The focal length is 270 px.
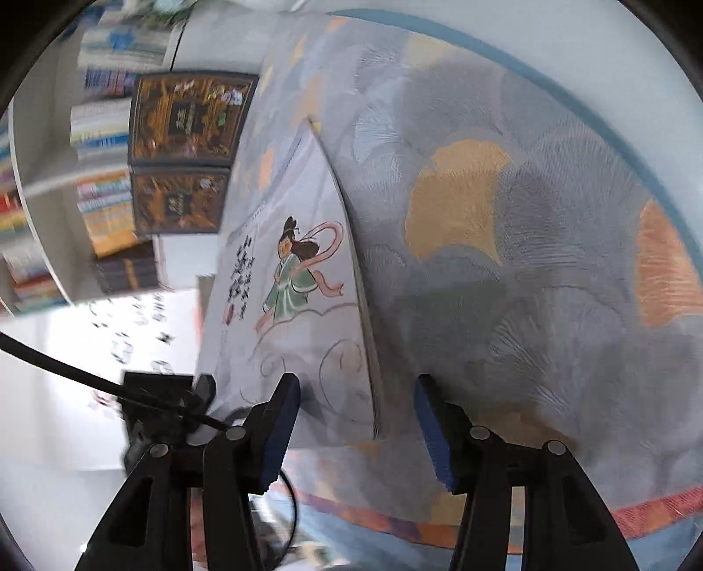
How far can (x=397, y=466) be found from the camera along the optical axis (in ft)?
0.441

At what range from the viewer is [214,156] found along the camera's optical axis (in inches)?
16.63

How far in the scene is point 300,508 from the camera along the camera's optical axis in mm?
315

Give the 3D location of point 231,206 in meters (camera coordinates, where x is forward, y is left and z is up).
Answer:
(0.461, 0.237, 0.201)

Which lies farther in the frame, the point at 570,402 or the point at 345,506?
the point at 345,506

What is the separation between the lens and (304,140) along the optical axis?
0.578 ft

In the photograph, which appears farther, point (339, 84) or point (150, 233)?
point (150, 233)

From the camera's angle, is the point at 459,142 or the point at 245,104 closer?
the point at 459,142

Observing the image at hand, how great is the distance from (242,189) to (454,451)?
0.429 meters

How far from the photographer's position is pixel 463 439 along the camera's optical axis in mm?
70

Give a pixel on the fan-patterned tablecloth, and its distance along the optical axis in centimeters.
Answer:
(505, 264), 7.9 centimeters

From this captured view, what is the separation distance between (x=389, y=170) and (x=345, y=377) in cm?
9.8

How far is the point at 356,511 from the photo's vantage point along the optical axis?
0.601ft

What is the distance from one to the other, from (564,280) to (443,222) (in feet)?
0.167

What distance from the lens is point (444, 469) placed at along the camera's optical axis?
66 mm

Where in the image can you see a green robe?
(290, 281)

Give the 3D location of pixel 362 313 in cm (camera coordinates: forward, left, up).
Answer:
(12.5, -0.4, -0.2)

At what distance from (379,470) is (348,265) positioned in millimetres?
126

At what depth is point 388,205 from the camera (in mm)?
120
